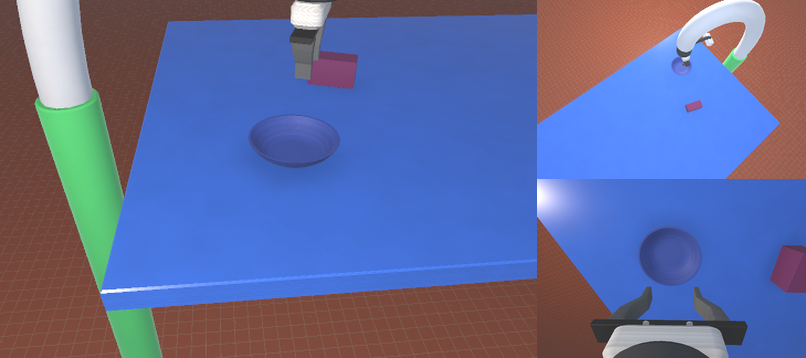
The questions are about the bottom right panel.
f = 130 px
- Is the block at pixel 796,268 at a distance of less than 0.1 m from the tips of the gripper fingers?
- no
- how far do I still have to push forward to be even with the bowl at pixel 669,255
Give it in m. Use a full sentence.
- The gripper's remaining advance to be level with the bowl at pixel 669,255 is 0.113 m.
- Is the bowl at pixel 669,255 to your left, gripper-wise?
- yes
